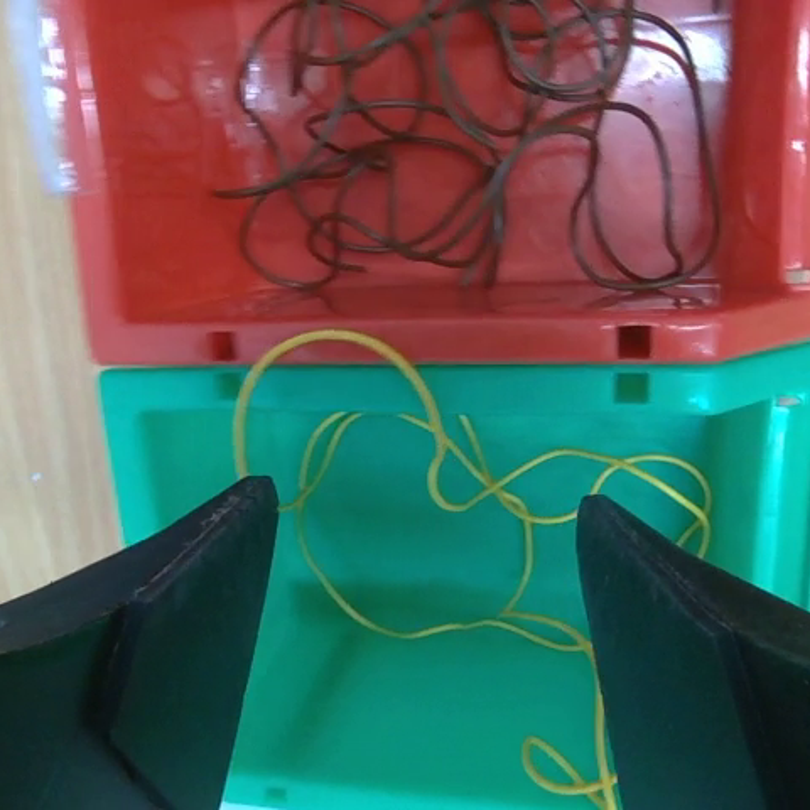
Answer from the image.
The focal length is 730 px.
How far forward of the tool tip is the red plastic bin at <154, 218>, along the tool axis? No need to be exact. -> About 7 cm, forward only.
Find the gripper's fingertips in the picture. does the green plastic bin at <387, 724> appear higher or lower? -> In the picture, the green plastic bin at <387, 724> appears lower than the gripper's fingertips.
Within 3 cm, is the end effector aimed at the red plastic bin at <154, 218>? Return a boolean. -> False
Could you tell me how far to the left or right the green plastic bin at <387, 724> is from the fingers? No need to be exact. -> For the green plastic bin at <387, 724>: 1 cm to the left.
